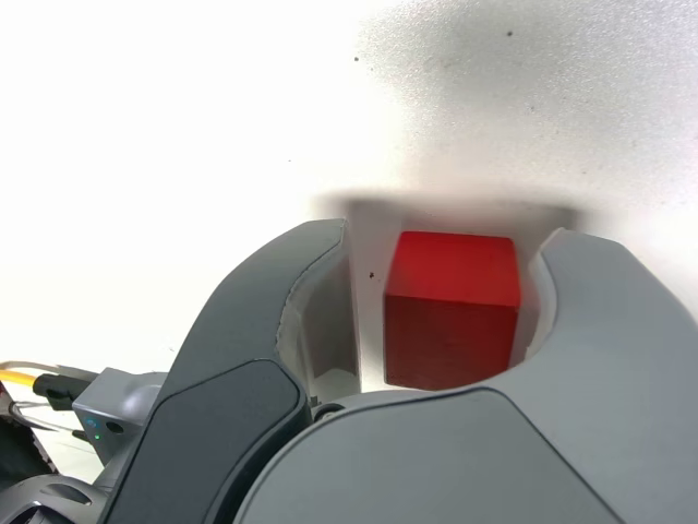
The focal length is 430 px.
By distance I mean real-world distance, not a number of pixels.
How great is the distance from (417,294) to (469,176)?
0.155 ft

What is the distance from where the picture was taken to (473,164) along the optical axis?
140 millimetres

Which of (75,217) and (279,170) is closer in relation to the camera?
(279,170)

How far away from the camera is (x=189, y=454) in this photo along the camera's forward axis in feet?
0.208

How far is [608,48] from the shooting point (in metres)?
0.114

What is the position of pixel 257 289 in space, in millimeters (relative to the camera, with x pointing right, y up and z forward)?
(-19, -6, 93)

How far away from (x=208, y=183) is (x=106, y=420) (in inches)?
6.45

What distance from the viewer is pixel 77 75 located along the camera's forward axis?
0.160m

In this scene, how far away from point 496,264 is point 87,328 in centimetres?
23.1

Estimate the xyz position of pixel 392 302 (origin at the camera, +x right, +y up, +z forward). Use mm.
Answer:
(14, -12, 126)

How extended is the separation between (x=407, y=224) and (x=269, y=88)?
0.222 ft

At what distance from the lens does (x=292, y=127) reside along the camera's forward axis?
14.9cm

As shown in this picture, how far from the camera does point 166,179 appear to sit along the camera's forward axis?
0.576 ft

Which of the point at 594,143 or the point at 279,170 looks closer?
the point at 594,143

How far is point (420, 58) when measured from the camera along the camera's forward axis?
12.7 cm

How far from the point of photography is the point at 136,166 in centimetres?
17.5

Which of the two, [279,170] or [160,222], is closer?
[279,170]

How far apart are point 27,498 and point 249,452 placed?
0.196m

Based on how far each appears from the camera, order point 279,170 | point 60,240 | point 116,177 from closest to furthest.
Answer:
point 279,170, point 116,177, point 60,240

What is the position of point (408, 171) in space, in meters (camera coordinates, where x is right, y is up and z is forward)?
(0.022, 0.031, 0.147)

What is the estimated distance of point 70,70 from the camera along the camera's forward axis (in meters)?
0.159

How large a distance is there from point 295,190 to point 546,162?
0.088 meters

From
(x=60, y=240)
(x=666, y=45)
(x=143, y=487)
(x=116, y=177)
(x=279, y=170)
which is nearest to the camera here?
(x=143, y=487)
